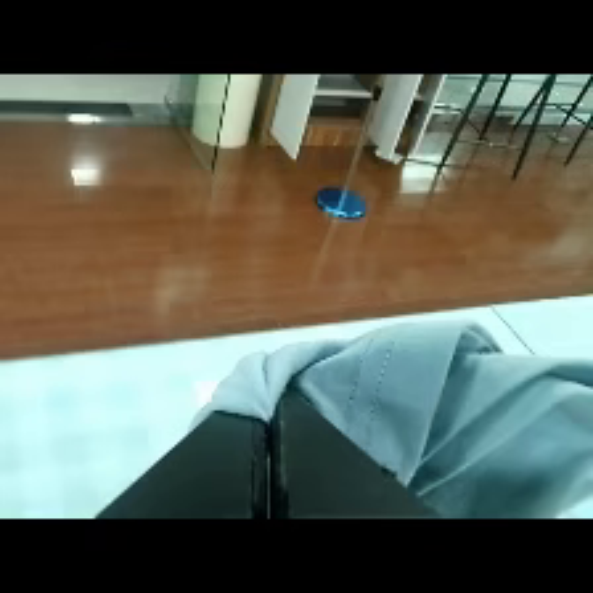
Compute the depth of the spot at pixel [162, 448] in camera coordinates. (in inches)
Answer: Somewhere near 31.4 in.
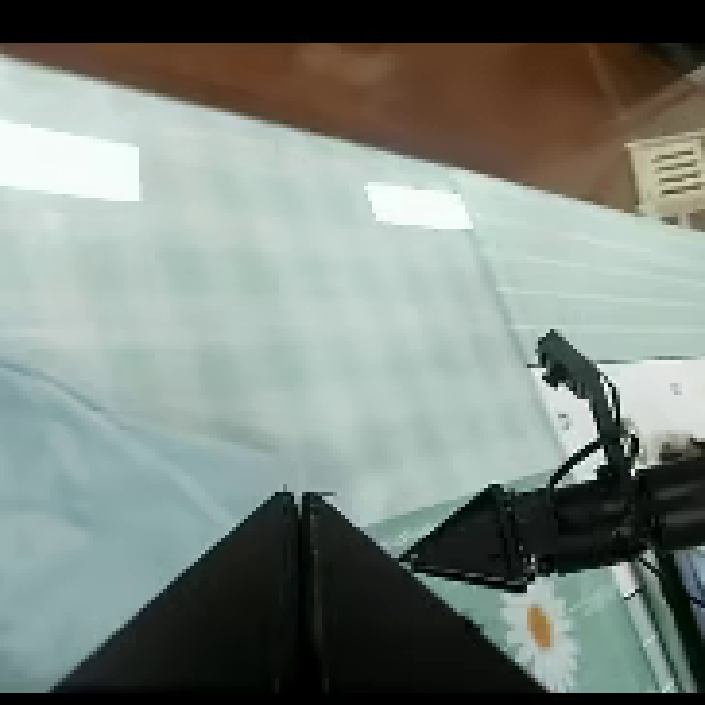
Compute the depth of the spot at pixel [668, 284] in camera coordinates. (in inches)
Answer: Somewhere near 58.7 in.
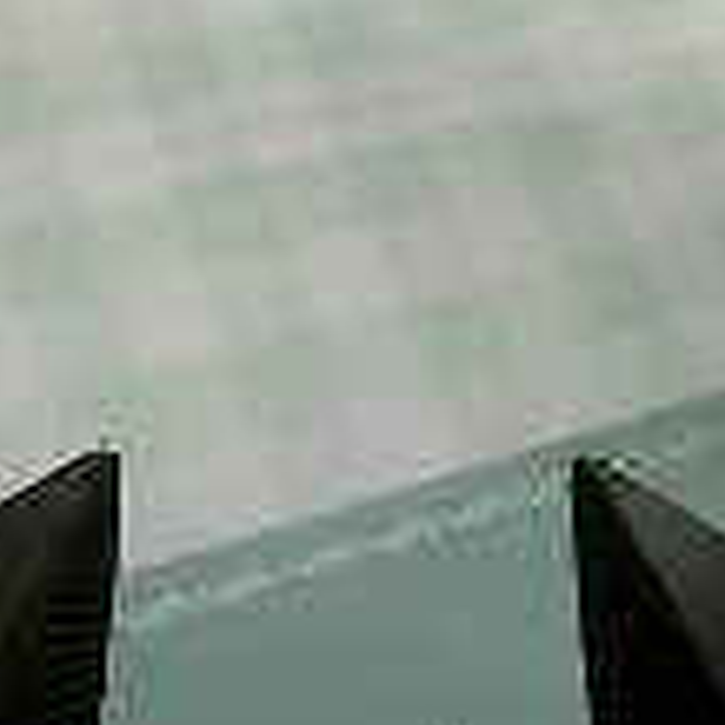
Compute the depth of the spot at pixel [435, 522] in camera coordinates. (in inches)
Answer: Somewhere near 25.6 in.
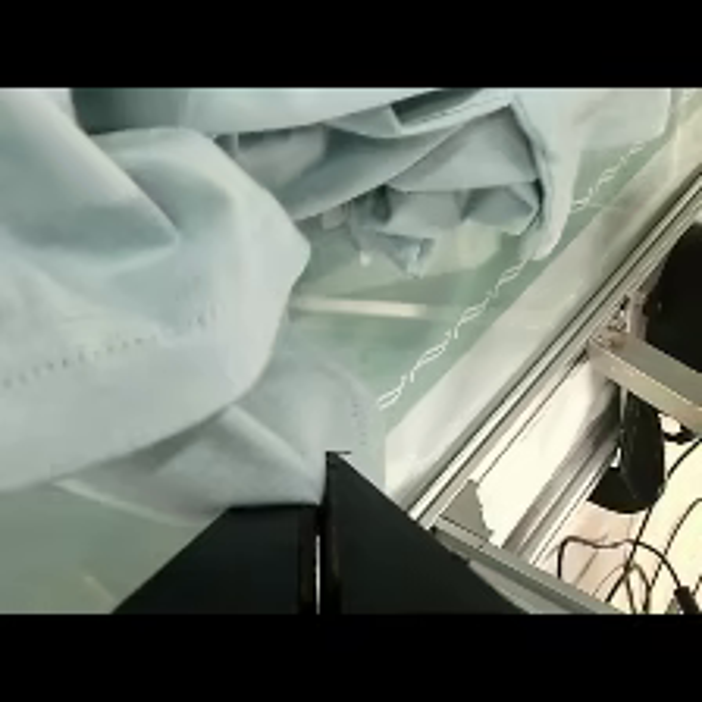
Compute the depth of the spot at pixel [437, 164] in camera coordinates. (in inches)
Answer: Somewhere near 9.8 in.
